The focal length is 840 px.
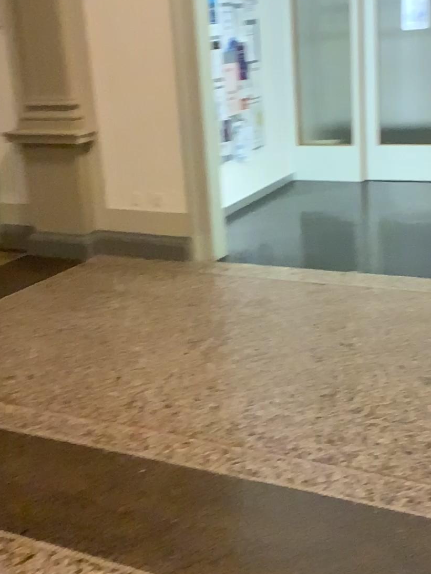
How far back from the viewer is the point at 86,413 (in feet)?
11.4

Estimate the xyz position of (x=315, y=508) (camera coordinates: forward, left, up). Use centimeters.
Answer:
(269, -32, -70)

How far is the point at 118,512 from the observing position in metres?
2.75

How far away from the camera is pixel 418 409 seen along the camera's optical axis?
329 cm

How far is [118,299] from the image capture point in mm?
4878

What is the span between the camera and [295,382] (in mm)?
3636

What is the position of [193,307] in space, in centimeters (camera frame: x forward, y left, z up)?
(467, 12, -11)

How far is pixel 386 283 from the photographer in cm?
482

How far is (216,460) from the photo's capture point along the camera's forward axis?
3.03m

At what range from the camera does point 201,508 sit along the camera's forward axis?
2744 mm

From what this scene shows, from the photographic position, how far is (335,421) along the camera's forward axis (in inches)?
128
